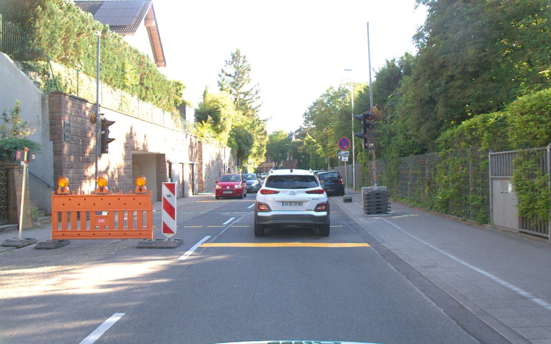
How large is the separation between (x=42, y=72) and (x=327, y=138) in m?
57.3

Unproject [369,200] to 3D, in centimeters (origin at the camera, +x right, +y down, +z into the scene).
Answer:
(288, 96, 1486)

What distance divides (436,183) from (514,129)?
587cm

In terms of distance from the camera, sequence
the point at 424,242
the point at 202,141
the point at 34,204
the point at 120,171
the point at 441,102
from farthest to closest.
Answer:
the point at 202,141 > the point at 120,171 > the point at 441,102 > the point at 34,204 > the point at 424,242

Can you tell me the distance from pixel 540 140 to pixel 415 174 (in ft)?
31.1

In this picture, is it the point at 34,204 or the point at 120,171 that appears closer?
the point at 34,204

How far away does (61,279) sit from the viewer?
6.73 meters

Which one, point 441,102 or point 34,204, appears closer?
point 34,204

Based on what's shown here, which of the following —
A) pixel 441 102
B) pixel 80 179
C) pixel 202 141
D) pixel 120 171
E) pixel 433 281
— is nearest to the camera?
pixel 433 281

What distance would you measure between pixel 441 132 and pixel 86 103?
41.0 ft

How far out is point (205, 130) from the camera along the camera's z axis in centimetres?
3641

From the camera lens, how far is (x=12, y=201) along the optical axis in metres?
12.1

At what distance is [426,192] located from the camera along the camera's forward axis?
1680 cm

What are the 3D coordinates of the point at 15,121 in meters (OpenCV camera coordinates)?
(-8.21, -1.42, 14.40)

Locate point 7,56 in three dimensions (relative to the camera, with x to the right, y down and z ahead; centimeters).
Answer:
(-908, -359, 1542)

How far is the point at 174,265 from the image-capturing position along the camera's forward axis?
7.70m

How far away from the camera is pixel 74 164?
15.2 m

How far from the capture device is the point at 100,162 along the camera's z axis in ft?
55.9

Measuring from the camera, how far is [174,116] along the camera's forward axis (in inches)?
1287

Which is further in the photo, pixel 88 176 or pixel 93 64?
pixel 93 64

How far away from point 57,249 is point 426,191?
12310 mm

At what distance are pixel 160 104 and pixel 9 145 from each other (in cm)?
1600

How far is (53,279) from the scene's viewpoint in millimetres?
6683
